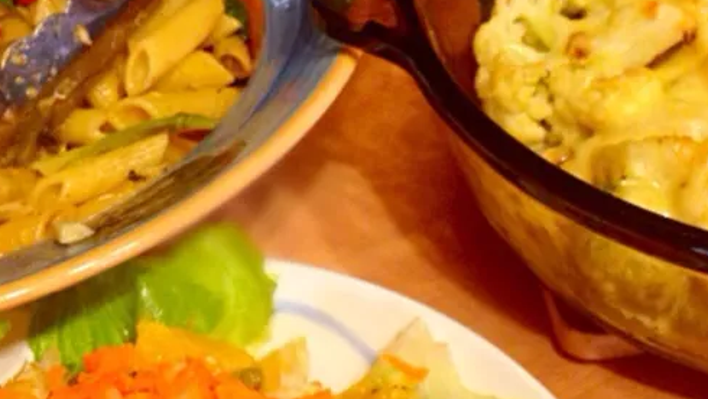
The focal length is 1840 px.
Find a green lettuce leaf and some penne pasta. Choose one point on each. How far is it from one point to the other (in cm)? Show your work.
Green lettuce leaf: pixel (163, 297), depth ≈ 57.0 cm
Penne pasta: pixel (100, 172), depth ≈ 60.1 cm
Gap across the image ≈ 4.6 cm
Depth gap = 60.1 - 57.0 = 3.1 cm
Straight-line distance = sqrt(gap across the image^2 + depth gap^2) = sqrt(4.6^2 + 3.1^2) = 5.5 cm
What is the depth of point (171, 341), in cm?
55.9
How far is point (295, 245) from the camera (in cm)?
60.6
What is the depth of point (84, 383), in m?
0.552
